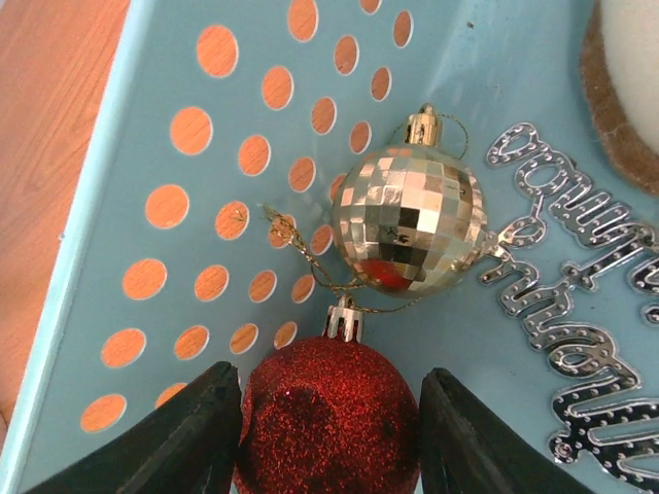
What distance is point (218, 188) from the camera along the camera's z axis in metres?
0.083

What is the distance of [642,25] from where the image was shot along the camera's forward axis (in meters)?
0.079

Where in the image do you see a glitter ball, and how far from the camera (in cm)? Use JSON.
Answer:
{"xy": [327, 417], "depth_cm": 8.3}

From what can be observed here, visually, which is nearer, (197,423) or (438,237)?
(197,423)

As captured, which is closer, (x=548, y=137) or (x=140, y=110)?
(x=140, y=110)

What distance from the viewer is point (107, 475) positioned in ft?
0.165

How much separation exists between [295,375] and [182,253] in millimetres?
36

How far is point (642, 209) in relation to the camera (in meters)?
0.088

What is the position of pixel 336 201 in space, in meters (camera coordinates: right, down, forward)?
(0.002, -0.011, 0.104)

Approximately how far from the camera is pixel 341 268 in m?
0.123

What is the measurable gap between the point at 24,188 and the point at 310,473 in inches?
12.40

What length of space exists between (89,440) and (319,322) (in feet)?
0.217

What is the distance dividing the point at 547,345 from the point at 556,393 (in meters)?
0.011

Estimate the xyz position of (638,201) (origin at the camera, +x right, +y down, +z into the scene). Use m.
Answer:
(0.069, -0.010, 0.089)

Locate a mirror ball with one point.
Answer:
[409, 218]

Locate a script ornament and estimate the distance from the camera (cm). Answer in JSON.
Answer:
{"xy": [563, 307], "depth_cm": 9.5}

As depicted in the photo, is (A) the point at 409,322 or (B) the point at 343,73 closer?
(B) the point at 343,73

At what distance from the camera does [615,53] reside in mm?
83

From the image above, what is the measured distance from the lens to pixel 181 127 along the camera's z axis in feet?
0.238

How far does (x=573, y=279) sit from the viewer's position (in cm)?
9.4
